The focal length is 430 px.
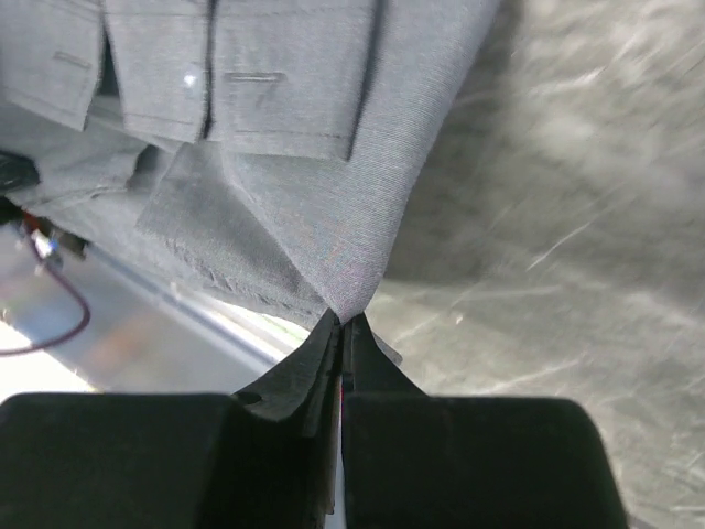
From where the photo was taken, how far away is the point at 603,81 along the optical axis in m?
0.122

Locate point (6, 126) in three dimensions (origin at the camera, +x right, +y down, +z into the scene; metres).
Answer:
(-0.185, -0.071, 0.223)

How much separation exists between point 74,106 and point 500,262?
198mm

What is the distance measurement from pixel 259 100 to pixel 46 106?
0.397 ft

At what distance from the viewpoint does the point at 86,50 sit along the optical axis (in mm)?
178

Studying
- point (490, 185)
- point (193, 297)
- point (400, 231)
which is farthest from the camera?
point (193, 297)

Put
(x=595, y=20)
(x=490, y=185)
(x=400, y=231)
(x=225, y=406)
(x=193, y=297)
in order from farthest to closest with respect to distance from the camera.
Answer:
1. (x=193, y=297)
2. (x=400, y=231)
3. (x=490, y=185)
4. (x=595, y=20)
5. (x=225, y=406)

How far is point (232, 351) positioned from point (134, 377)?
305 mm

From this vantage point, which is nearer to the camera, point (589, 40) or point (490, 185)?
point (589, 40)

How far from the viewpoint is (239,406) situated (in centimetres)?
3.7

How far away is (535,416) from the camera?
0.032 m

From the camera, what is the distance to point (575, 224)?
5.96 inches

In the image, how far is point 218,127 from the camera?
15.9 cm

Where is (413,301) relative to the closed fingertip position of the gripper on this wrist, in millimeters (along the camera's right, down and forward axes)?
(32, 1, 68)

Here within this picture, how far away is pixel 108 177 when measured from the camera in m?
0.227

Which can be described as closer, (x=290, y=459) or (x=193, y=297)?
(x=290, y=459)

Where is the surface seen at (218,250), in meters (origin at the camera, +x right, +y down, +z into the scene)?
(-0.059, -0.005, 0.178)

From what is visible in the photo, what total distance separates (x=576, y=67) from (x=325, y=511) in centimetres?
13.1

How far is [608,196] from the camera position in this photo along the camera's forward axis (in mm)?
140

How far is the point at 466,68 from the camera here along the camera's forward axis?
0.124 metres

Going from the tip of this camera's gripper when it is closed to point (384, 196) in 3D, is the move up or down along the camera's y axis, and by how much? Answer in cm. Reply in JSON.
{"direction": "up", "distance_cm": 3.9}

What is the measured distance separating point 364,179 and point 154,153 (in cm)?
14.7

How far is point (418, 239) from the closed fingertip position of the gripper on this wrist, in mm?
60

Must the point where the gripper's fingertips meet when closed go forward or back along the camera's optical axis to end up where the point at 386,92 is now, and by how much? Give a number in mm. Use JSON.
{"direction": "back", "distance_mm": 19}

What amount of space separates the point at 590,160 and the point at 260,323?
0.777 feet

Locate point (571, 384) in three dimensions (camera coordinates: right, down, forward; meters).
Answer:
(0.096, 0.056, 0.197)

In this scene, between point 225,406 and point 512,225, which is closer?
point 225,406
